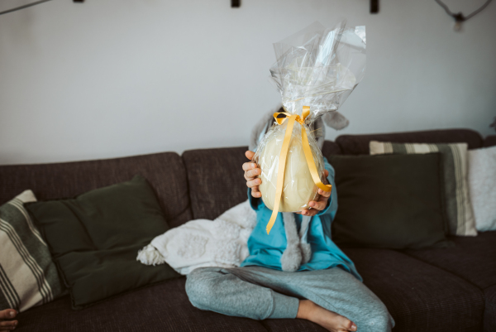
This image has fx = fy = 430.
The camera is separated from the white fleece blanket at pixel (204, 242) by 1.37 m.
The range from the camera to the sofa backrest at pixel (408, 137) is 1.85 m.
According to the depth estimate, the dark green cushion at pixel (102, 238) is 1.30 m from the camera.
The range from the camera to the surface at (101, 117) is 1.63 m.
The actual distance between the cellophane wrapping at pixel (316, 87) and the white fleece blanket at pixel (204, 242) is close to 0.64 m.
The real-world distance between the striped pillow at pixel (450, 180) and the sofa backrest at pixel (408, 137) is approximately 0.27 m.
